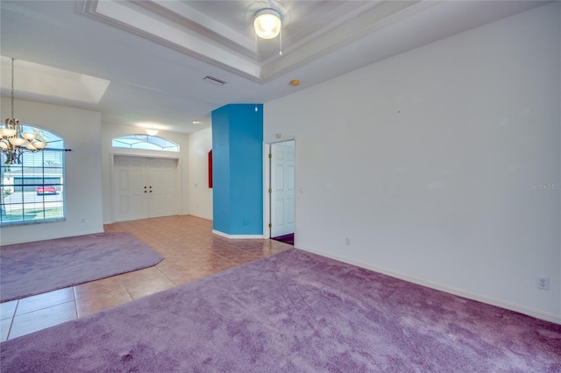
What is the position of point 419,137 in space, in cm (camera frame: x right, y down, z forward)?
(175, -61, 291)

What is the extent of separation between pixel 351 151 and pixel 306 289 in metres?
2.10

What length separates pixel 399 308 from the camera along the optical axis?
7.80 ft

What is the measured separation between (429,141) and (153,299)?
12.1 feet

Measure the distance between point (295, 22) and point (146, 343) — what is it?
11.9ft

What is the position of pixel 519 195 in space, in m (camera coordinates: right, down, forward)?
(2.38, 0.09, 2.30)

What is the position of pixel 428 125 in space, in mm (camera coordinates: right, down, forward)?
(1809, -746, 2830)

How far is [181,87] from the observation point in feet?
13.5

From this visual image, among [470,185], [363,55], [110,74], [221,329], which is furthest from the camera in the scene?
[110,74]

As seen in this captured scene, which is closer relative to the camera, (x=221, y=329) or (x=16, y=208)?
(x=221, y=329)

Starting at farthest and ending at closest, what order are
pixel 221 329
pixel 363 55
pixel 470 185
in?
pixel 363 55 > pixel 470 185 > pixel 221 329

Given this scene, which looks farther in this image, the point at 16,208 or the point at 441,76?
the point at 16,208

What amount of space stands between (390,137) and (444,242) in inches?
57.3

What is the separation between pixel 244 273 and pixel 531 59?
395 cm

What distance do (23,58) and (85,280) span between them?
3.18 metres

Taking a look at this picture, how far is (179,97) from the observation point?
15.2 ft

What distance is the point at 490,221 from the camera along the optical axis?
2.45m

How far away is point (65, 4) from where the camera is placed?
2193 millimetres

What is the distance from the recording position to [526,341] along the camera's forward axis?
6.28ft

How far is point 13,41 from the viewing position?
111 inches

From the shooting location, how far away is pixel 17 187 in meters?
4.85

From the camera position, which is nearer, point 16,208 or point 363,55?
point 363,55

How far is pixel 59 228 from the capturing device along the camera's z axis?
16.9ft
